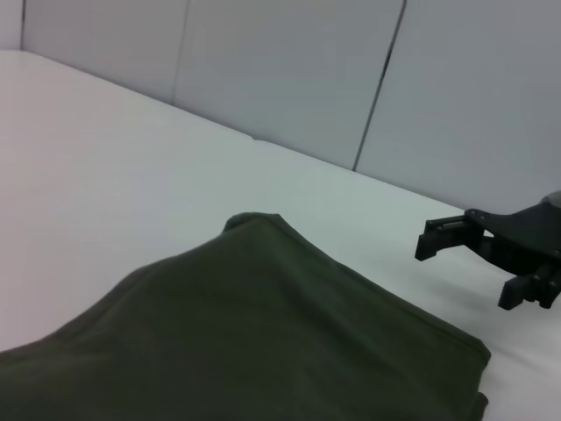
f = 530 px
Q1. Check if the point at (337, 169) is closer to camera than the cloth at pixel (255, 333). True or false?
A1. False.

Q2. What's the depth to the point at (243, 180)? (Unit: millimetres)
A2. 710

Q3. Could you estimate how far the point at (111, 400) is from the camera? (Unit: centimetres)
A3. 30

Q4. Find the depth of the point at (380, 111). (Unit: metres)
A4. 0.85

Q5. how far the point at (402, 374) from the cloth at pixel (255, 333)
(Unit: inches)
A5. 4

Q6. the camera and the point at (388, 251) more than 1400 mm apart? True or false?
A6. False.

